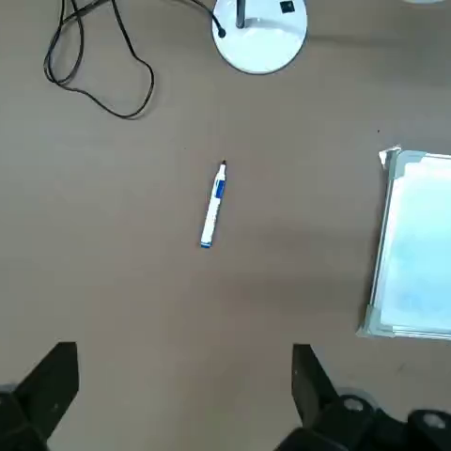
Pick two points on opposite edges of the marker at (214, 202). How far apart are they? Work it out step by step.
Actual size ≈ 13.8 cm
Edge pixels: (204, 247), (224, 159)
Apparent size = √((224 − 204)² + (247 − 159)²) = 90 px
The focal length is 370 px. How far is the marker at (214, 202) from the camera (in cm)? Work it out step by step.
Depth = focal length × actual size ÷ apparent size = 370 × 13.8 ÷ 90 = 56.7 cm
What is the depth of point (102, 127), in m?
0.549
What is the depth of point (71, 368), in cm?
13.5
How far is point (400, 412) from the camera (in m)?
0.611
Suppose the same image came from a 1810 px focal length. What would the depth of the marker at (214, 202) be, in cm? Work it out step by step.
Depth = focal length × actual size ÷ apparent size = 1810 × 13.8 ÷ 90 = 277.5 cm
